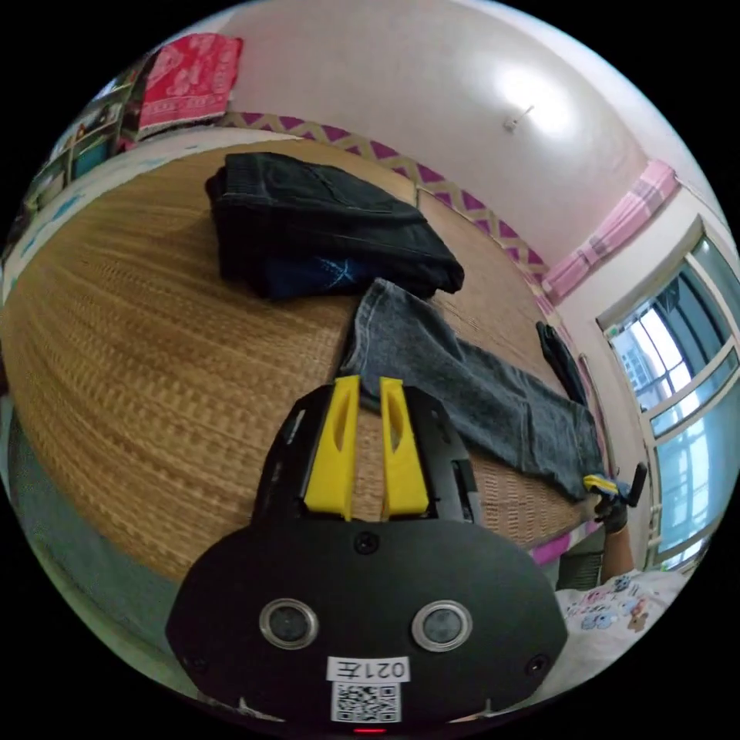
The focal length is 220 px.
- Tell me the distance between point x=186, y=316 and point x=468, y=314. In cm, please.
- Approx. 52.7 cm.
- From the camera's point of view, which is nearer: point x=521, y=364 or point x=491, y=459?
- Point x=491, y=459.
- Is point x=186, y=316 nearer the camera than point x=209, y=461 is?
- No.
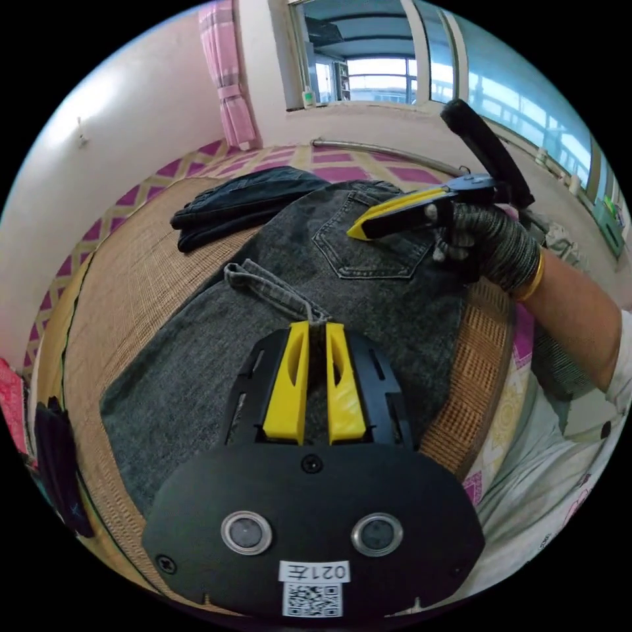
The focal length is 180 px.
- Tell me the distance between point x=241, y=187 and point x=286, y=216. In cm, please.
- Approx. 18.3 cm.
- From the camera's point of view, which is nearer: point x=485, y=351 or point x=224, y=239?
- Point x=485, y=351.
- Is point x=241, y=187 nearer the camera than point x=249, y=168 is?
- Yes.
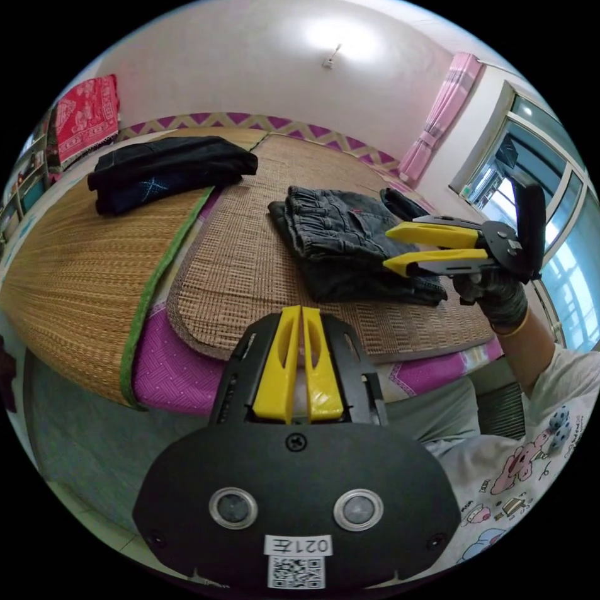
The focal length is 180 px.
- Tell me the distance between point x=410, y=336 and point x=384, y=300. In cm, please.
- Approx. 8.3 cm.
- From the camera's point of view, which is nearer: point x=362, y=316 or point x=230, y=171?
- Point x=362, y=316.
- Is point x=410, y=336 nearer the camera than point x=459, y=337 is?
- Yes.
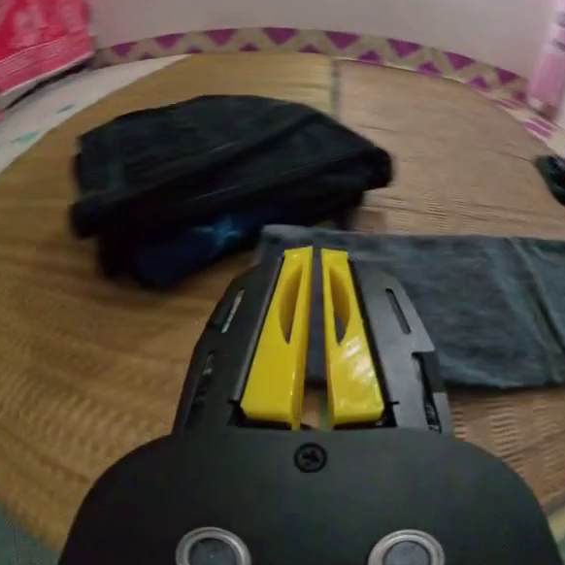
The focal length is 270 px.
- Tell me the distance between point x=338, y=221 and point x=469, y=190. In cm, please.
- Approx. 32.1 cm.
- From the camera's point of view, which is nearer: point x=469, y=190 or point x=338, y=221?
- Point x=338, y=221.
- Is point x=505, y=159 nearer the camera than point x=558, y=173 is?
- No.
